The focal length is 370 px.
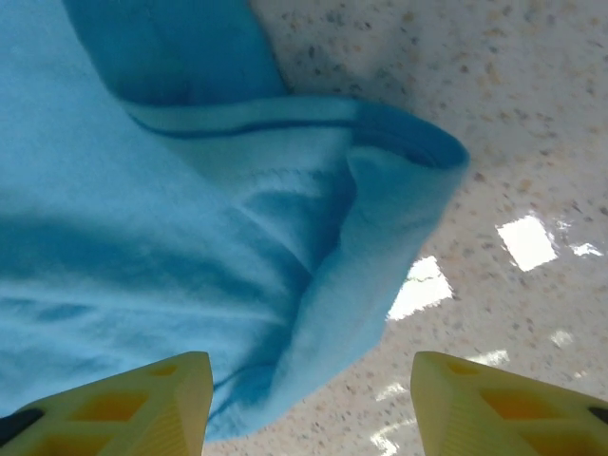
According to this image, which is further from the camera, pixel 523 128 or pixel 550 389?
pixel 523 128

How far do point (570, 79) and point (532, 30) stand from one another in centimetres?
1.7

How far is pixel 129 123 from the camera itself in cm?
12.3

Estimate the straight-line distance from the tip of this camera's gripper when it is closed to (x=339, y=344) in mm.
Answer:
21

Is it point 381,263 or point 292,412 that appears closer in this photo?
point 381,263

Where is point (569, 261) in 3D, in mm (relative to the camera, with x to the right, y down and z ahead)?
(88, 10, 123)

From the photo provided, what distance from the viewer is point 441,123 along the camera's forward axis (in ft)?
0.36

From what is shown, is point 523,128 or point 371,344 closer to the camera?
point 523,128

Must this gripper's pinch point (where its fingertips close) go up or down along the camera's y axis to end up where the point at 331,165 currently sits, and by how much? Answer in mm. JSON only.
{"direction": "up", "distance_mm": 54}

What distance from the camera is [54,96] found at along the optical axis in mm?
123

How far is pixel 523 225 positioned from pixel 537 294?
0.092ft

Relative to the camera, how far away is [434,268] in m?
0.13

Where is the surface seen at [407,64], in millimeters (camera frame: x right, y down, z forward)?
(29, -48, 105)

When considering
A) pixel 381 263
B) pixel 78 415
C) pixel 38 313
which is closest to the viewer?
pixel 78 415

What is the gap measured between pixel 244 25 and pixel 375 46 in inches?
1.49

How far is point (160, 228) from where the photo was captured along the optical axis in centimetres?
13.8

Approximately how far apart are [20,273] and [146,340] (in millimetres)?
55

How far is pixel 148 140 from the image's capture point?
0.12 m

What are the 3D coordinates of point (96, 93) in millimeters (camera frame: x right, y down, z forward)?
(-69, -45, 121)

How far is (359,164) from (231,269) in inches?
2.71

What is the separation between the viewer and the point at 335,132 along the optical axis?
0.10 m

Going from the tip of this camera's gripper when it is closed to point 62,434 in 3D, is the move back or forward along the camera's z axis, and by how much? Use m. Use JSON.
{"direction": "back", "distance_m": 0.036}

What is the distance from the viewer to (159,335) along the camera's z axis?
0.522 ft

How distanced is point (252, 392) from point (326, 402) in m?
0.04

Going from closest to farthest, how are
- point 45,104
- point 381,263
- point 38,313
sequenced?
point 381,263, point 45,104, point 38,313

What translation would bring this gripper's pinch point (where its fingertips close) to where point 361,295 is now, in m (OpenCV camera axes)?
(0.014, -0.017, 0.010)

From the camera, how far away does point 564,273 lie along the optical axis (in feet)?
0.41
